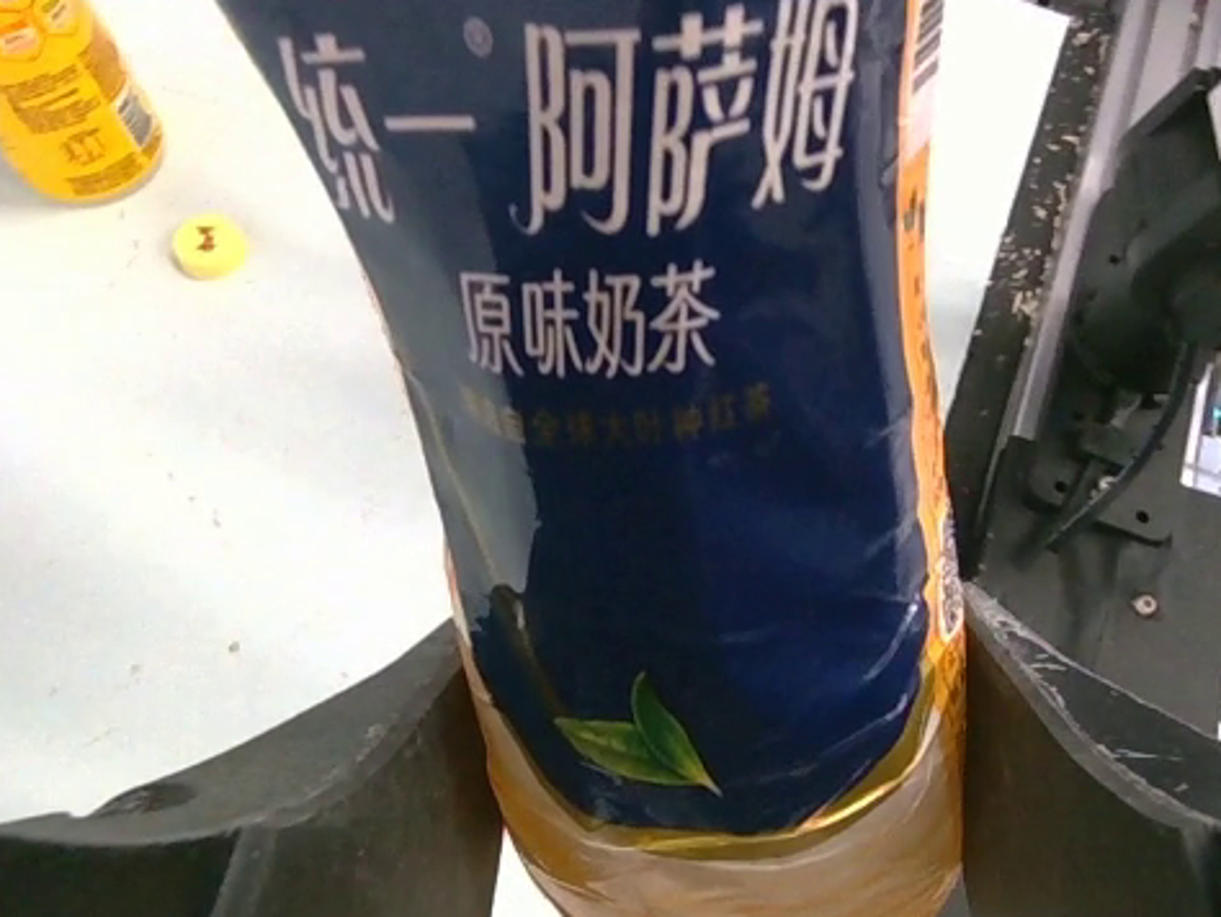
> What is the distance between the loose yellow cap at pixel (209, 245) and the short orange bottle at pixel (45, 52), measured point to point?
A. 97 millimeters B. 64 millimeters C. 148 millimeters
A. 97 millimeters
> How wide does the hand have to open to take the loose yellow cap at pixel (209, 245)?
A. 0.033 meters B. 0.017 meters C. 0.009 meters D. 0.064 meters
A. 0.033 meters
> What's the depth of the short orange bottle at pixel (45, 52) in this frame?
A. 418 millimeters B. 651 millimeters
A. 418 millimeters
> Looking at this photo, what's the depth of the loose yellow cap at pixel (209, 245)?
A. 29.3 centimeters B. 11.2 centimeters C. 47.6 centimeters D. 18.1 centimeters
C. 47.6 centimeters
